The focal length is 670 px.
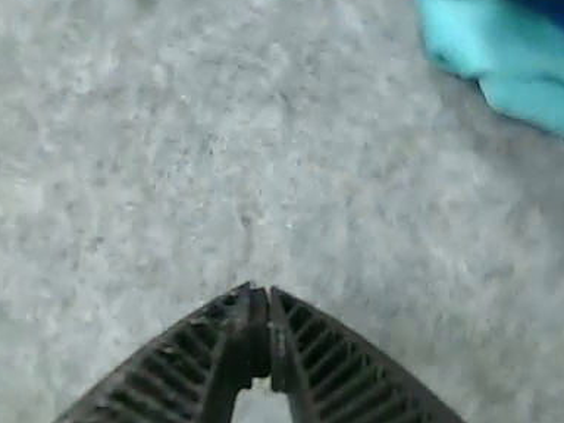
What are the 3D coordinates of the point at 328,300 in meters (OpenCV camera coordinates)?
(0.011, 0.022, 0.161)

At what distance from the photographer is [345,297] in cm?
16.1

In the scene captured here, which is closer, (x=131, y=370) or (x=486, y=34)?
(x=131, y=370)

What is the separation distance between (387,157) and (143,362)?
8.8 centimetres

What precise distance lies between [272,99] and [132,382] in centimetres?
9.1

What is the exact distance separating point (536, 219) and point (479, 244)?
0.02 meters

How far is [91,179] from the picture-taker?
0.547 feet

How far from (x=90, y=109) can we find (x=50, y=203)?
26 millimetres

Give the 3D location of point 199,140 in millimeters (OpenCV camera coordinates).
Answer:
(-21, -18, 170)

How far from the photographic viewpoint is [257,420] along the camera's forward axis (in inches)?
5.98

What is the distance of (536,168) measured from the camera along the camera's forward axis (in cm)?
17.2

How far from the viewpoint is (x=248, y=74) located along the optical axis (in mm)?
176

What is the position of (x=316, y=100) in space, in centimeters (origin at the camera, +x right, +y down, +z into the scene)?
(0.9, -2.9, 17.4)

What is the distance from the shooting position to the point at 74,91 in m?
0.17

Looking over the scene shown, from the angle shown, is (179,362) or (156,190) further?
(156,190)

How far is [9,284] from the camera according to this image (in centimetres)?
15.9

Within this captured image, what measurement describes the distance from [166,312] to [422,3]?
99 mm

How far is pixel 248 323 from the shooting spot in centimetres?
12.4

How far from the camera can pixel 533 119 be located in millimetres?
169

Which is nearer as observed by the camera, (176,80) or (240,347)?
(240,347)
